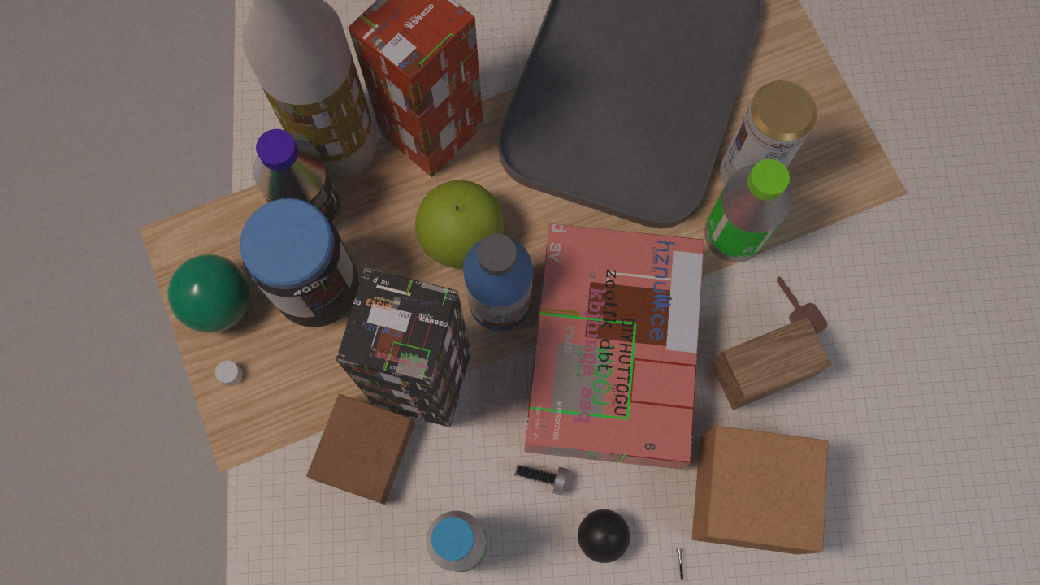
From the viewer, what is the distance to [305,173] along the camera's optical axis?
0.793 m

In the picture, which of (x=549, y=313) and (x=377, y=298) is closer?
(x=377, y=298)

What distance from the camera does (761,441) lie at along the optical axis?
30.39 inches

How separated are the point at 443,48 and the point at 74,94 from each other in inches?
58.29

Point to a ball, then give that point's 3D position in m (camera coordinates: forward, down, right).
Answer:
(209, 293), at (0.813, 0.001, -0.256)

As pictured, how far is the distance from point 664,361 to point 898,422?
218 mm

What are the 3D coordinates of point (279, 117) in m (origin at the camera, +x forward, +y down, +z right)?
(0.812, -0.144, -0.198)

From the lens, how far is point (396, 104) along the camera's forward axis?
81.0cm

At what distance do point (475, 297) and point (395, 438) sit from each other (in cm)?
13.6

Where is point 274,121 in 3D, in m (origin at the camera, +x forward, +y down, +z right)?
(0.928, -0.161, -0.231)

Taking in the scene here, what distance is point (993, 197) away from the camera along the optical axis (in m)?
0.908

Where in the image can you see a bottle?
(457, 542)

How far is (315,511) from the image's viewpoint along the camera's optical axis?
82.8 centimetres

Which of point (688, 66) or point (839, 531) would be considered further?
point (688, 66)

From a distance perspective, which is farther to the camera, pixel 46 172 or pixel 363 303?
pixel 46 172

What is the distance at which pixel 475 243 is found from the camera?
2.727 ft

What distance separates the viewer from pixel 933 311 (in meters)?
0.877

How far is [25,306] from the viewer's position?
183.0 cm

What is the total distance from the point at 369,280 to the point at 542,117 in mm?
320
